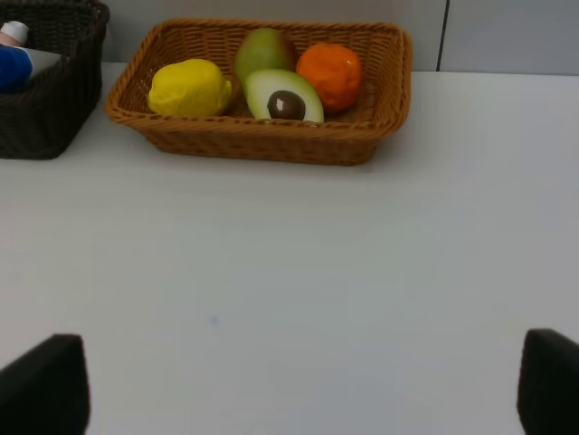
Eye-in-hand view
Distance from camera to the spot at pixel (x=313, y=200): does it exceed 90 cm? No
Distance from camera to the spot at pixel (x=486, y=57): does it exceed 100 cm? No
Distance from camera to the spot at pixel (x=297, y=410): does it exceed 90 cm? No
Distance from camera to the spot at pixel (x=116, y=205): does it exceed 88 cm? No
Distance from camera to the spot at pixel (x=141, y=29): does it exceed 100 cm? No
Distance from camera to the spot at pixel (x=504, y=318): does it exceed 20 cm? Yes
